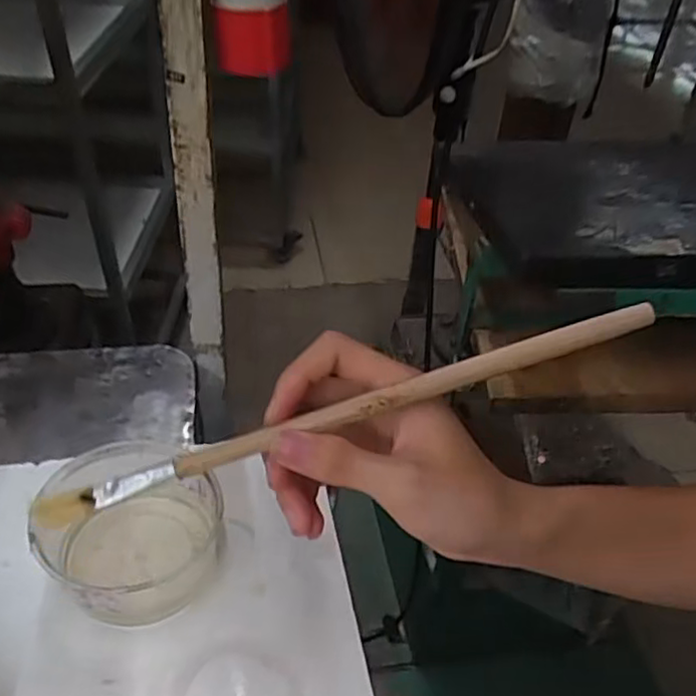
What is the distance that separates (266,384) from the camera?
193.0cm

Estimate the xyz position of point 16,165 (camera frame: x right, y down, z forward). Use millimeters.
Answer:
(-673, -364, 1426)

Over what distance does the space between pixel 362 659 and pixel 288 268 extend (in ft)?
5.518

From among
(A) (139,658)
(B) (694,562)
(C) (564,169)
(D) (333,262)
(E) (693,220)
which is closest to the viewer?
(B) (694,562)

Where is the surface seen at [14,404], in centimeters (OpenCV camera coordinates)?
(-29.2, 5.1, 59.4)

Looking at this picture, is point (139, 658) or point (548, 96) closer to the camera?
point (139, 658)

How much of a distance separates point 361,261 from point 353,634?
5.183ft

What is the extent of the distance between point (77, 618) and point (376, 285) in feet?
5.377

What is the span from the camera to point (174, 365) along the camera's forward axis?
64.4 centimetres

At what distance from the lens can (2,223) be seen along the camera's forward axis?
2.935 ft

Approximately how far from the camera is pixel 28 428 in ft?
1.902

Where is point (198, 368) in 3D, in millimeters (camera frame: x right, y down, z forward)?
(-144, 22, 659)

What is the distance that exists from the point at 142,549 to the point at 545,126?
2.049ft

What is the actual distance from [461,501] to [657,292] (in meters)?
0.260

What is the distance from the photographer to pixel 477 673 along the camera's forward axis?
101.1 cm

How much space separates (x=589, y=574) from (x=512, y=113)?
0.574 meters

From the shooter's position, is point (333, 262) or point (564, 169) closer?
point (564, 169)

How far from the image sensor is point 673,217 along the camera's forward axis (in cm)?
54.2

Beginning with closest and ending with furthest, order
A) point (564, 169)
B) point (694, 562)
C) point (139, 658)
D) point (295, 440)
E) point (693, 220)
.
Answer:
point (295, 440), point (694, 562), point (139, 658), point (693, 220), point (564, 169)

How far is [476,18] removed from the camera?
1.137 metres

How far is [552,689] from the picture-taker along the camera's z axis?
99.8 cm

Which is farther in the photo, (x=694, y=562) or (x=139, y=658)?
(x=139, y=658)

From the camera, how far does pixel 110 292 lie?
51.83 inches
